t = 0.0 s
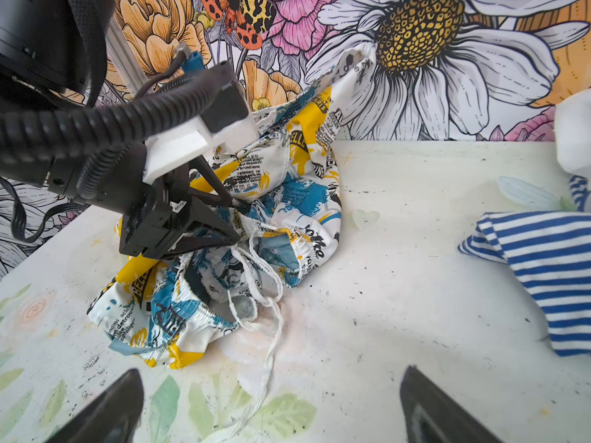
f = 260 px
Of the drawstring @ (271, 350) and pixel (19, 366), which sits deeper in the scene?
pixel (19, 366)
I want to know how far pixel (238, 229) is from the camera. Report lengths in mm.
283
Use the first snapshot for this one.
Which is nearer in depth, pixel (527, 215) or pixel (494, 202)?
pixel (527, 215)
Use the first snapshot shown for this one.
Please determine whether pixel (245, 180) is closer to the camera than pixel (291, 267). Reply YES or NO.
NO
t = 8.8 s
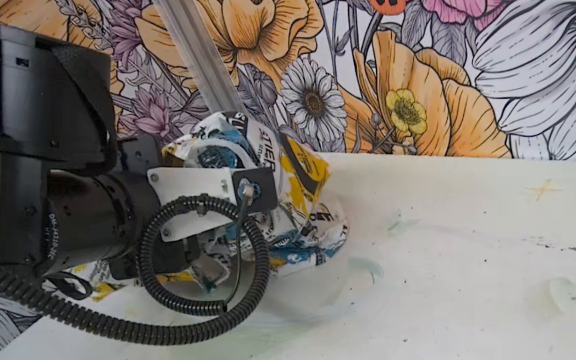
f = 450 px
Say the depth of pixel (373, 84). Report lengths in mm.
606
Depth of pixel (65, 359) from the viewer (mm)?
522
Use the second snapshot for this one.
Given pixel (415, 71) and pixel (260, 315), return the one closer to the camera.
pixel (260, 315)
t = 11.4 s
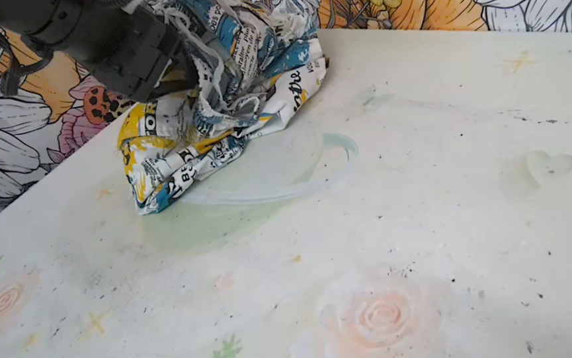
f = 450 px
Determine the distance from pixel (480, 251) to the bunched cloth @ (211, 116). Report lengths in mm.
292
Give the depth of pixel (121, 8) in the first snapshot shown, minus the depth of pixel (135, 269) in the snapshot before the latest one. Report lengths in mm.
168
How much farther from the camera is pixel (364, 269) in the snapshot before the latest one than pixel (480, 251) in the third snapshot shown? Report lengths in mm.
142
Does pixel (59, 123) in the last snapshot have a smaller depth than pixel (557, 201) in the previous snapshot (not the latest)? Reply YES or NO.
NO
